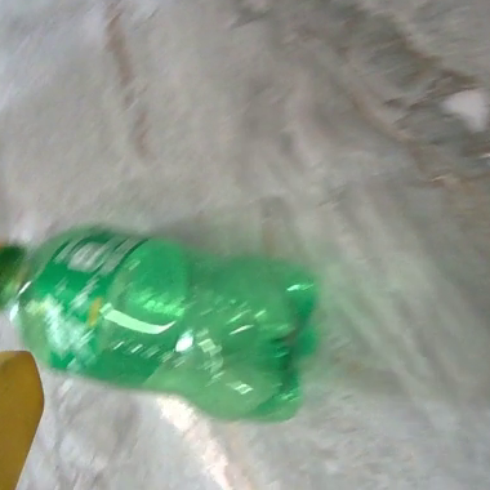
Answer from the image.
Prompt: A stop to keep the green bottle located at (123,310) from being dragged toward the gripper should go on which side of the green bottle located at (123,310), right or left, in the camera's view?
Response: Right

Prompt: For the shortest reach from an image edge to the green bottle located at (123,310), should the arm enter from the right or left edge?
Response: Left

